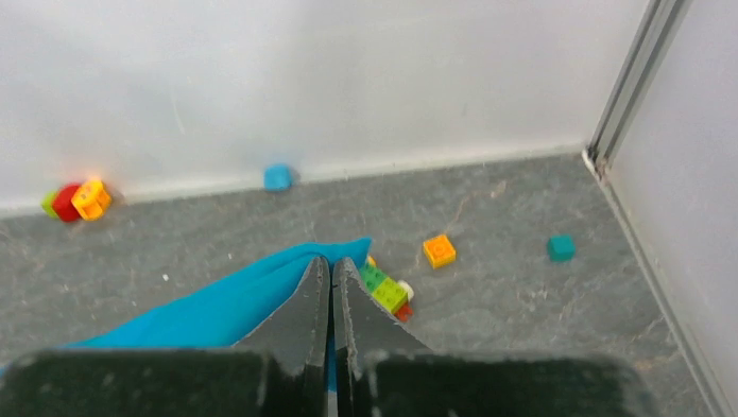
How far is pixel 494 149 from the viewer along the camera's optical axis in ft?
2.389

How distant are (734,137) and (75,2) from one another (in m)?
0.718

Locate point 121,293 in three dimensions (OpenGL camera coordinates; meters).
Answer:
(-0.357, -0.122, -0.635)

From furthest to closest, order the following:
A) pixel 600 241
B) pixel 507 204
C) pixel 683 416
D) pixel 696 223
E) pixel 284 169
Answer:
pixel 284 169 → pixel 507 204 → pixel 600 241 → pixel 696 223 → pixel 683 416

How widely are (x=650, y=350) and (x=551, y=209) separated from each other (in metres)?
0.211

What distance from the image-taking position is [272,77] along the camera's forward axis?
608 mm

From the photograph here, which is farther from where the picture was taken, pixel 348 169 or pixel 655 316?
pixel 348 169

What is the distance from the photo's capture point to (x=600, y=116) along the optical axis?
0.696 metres

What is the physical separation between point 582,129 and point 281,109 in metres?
0.451

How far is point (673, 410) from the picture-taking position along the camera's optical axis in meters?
0.495

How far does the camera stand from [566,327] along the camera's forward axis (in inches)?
21.89

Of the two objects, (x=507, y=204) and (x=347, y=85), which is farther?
(x=507, y=204)

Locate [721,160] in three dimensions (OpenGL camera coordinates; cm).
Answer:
(35.7, 4.9, -49.0)

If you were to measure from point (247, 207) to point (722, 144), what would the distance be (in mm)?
593

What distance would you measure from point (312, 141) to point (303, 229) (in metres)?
0.136

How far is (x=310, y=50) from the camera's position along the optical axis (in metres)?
0.581

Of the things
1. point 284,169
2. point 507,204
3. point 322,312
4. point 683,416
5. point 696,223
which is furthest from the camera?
point 284,169

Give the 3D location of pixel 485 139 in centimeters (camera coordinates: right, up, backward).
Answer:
(17.7, 10.6, -71.8)

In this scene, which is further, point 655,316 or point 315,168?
point 315,168

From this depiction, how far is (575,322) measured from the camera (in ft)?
1.837

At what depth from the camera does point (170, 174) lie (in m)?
0.735

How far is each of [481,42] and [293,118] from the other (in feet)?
0.895

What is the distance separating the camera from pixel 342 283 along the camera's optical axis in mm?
116
